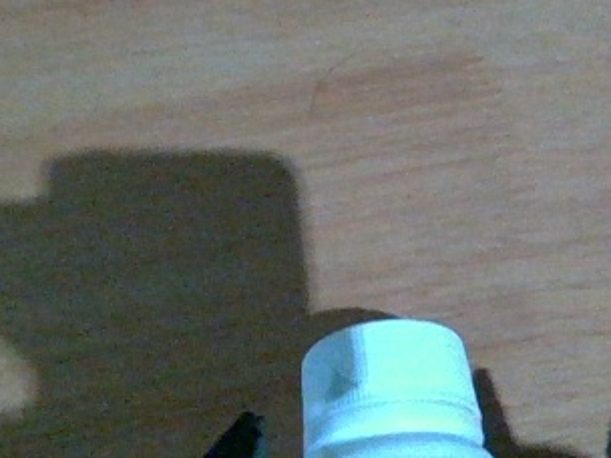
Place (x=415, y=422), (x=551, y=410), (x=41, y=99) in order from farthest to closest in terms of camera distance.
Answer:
(x=41, y=99) > (x=551, y=410) > (x=415, y=422)

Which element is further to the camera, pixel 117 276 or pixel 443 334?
pixel 117 276

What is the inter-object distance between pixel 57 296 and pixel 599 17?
12.8 cm

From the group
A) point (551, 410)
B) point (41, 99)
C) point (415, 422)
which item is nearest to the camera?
point (415, 422)

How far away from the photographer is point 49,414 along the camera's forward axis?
13.4 cm

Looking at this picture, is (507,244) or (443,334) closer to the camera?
(443,334)

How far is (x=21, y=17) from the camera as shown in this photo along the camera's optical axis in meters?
0.178

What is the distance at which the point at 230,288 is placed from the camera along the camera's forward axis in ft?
0.475

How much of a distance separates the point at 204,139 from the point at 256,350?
46mm

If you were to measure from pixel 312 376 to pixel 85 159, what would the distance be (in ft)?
0.239

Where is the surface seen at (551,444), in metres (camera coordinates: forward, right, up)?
(0.128, 0.041, -0.036)

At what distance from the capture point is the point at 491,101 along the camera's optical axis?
16.4 centimetres

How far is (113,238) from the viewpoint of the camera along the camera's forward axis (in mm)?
151

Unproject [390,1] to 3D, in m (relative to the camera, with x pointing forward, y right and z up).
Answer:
(0.178, 0.019, 0.050)

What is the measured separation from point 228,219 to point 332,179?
2.1 centimetres

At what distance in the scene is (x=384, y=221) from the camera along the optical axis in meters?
0.150

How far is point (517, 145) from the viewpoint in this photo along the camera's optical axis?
15.8 cm

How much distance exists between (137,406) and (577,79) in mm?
110

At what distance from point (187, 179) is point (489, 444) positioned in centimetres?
7.5

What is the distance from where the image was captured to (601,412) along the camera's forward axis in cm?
13.0

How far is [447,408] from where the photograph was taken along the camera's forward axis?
0.102m

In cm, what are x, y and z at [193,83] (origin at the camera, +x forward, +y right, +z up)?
(16.8, -2.3, 3.0)

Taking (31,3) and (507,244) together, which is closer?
(507,244)
